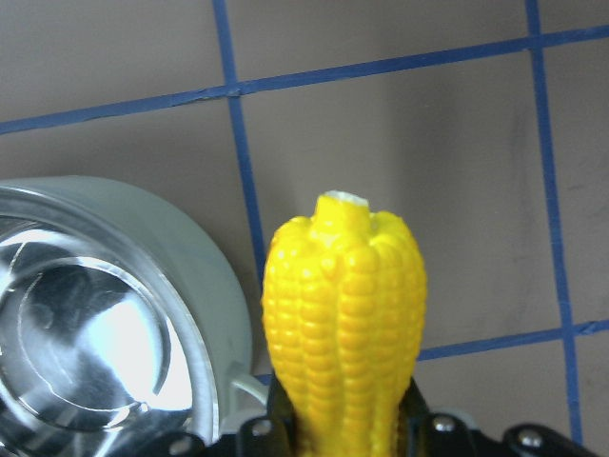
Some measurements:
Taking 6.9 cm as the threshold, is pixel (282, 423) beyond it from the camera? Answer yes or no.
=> yes
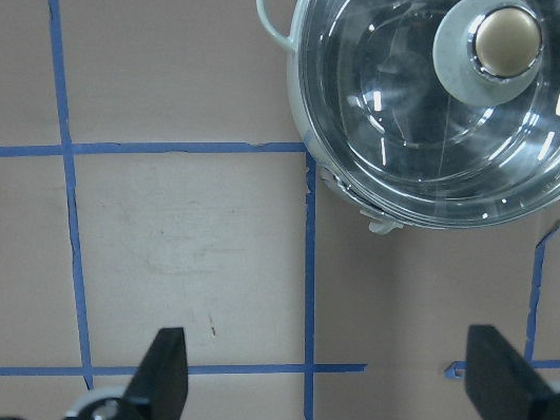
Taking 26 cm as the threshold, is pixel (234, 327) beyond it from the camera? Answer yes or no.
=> yes
